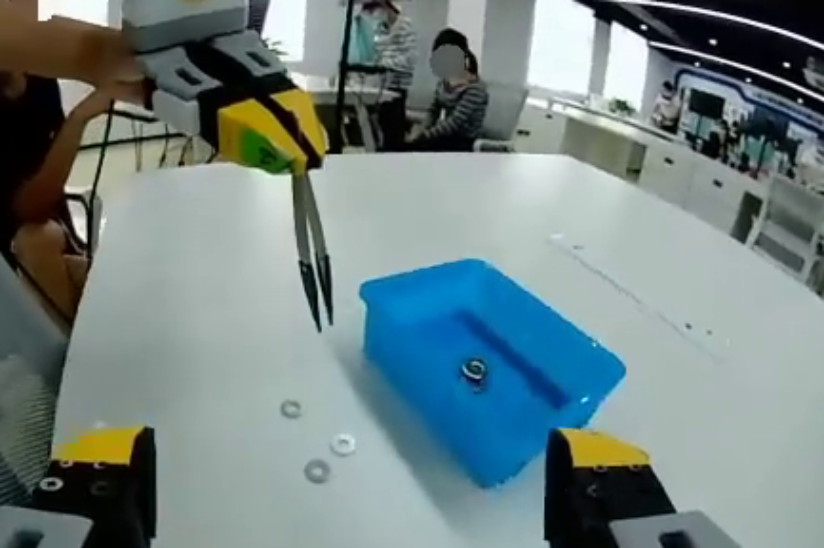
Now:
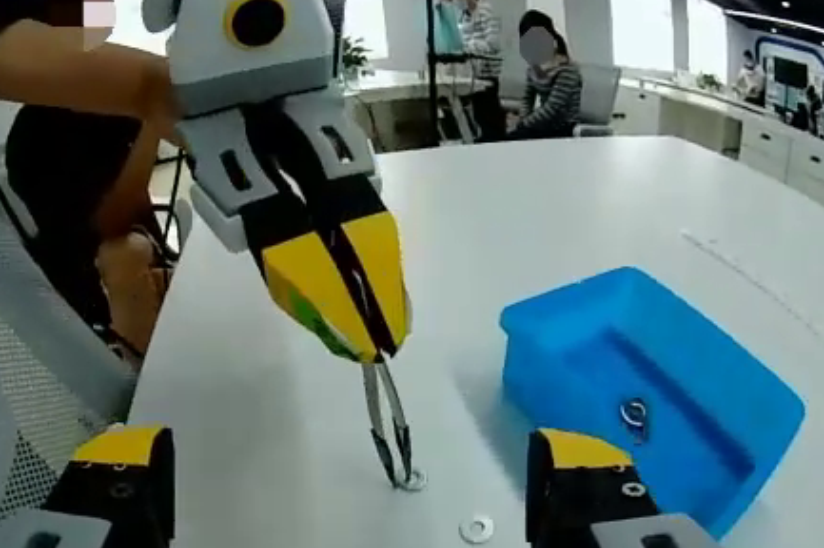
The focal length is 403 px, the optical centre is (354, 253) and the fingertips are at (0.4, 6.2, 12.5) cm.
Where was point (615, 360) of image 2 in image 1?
[463, 332]
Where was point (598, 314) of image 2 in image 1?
[450, 296]
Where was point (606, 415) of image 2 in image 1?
[448, 370]
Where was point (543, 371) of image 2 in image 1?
[397, 335]
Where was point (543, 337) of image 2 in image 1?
[398, 309]
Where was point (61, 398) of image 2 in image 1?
[6, 374]
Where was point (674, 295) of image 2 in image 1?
[513, 283]
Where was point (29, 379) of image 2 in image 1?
out of view
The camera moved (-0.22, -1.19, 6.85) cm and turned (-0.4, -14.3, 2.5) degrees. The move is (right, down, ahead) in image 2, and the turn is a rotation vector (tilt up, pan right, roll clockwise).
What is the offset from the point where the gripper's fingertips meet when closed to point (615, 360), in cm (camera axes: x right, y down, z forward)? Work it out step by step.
Same point in image 1: (463, 332)
Lens distortion: too large to triangulate
Depth ≈ 22.1 cm
Right of the camera ≈ 17.4 cm
Down from the camera ≈ 7.1 cm
From the fingertips = (right, down, depth) − fingertips = (17.4, 7.1, 22.1) − (0.4, 6.2, 12.5) = (17.0, 0.9, 9.6) cm
Is that point where the fingertips would close? no
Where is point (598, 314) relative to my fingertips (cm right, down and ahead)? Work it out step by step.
Same point in image 1: (450, 296)
Lens distortion: too large to triangulate
Depth ≈ 23.3 cm
Right of the camera ≈ 16.4 cm
Down from the camera ≈ 4.1 cm
From the fingertips = (right, down, depth) − fingertips = (16.4, 4.1, 23.3) − (0.4, 6.2, 12.5) = (16.0, -2.1, 10.8) cm
Is that point where the fingertips would close? no
